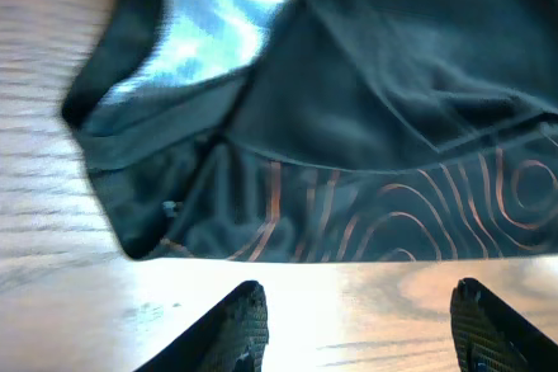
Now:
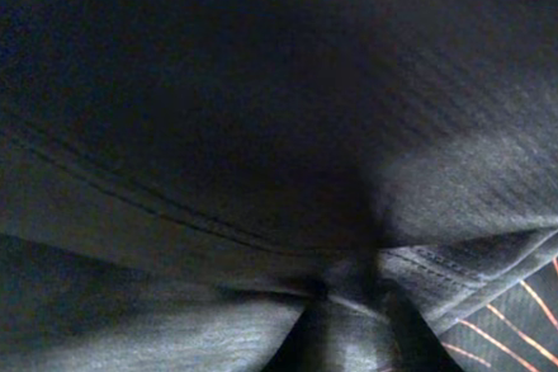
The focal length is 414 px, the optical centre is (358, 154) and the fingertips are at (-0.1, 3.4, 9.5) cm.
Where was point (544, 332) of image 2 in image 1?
[482, 204]
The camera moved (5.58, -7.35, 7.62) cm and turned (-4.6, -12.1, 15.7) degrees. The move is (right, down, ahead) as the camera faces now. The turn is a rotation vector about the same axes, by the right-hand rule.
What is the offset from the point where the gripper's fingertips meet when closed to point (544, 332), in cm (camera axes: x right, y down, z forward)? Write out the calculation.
Same point in image 1: (482, 204)
Lens distortion: small
Without the rotation = (482, 204) rotated by (4.6, 12.1, -15.7) degrees = (589, 123)
Parallax in y = 123 - 332 = -209 px
Pixels from centre = 123 - 154 = -31 px
Depth = (focal length · move down - pixels from centre · move ahead) / parallax = (414 · (-7.35) - (-31) · 7.62) / (-209) = (-3042.9 - (-236.22)) / (-209) = -2806.68 / (-209) = 13.4 cm
Right of the camera = (x - centre x) · depth / focal length = (544 - 358) · 13.4 / 414 = 6.0 cm
Down from the camera = (y - centre y) · depth / focal length = (332 - 154) · 13.4 / 414 = 5.8 cm
Offset = (right, down, depth) - fingertips = (6.0, 5.8, 13.4) - (-0.1, 3.4, 9.5) = (6.1, 2.4, 3.9) cm
Would closing now pinch that exact spot? no
